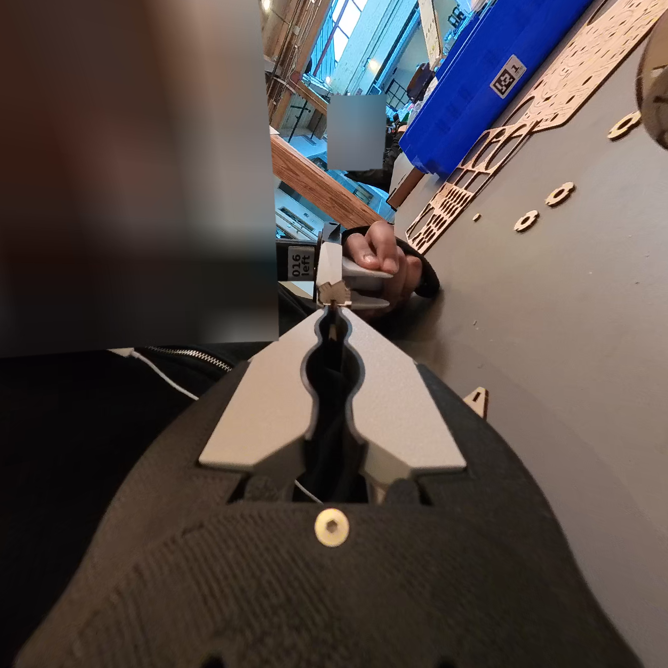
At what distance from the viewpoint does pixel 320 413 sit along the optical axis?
0.287 metres

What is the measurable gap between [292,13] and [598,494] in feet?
22.985

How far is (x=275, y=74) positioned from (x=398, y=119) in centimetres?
277.4

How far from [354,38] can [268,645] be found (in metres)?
7.278

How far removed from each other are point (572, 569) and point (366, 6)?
23.794ft

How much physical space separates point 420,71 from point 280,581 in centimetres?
284.8

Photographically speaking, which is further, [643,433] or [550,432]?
[550,432]

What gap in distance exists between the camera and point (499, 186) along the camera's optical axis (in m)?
0.297

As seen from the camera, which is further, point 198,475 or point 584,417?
point 584,417

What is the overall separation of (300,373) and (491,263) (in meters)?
0.209

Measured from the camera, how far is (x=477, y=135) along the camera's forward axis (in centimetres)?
45.2

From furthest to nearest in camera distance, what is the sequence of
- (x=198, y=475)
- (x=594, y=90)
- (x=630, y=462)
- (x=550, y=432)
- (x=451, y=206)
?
(x=451, y=206), (x=594, y=90), (x=550, y=432), (x=630, y=462), (x=198, y=475)

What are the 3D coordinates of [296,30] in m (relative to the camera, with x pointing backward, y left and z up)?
(-4.735, 0.638, 5.122)

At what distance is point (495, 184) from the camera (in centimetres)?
30.8

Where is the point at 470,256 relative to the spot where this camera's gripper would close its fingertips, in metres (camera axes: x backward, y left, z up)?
(-0.113, -0.130, 0.059)

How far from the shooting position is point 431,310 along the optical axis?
27.3 cm

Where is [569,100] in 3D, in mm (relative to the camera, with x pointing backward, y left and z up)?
(-264, -222, 221)

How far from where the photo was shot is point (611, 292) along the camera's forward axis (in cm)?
12.9

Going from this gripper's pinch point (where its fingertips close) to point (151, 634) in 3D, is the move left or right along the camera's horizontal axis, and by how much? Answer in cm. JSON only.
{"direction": "left", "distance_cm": 2.5}

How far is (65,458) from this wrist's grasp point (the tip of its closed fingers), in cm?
19.6

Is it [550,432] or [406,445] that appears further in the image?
[550,432]

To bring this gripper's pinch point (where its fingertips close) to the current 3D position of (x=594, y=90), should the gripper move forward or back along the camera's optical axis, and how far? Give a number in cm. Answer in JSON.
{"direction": "forward", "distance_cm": 8.4}

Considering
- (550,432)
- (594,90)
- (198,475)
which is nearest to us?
(198,475)

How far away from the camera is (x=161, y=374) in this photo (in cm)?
22.8

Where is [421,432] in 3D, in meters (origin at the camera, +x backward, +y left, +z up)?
(-0.072, -0.022, -0.025)

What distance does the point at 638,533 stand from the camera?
0.268 ft

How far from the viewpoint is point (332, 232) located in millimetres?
228
